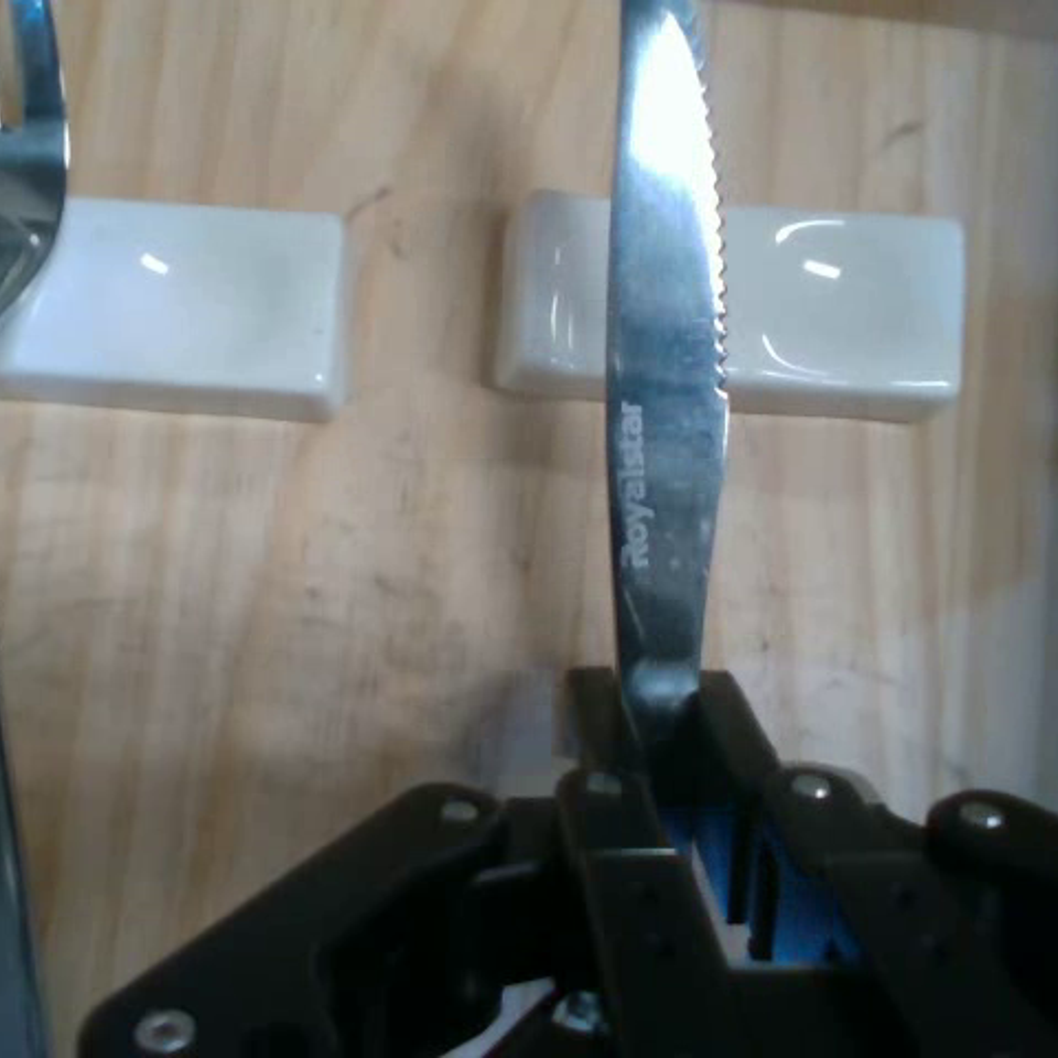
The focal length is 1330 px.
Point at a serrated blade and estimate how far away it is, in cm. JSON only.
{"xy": [666, 406], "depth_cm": 17.0}
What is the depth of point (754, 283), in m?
0.224
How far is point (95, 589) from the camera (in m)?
0.229
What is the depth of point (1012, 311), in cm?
24.1
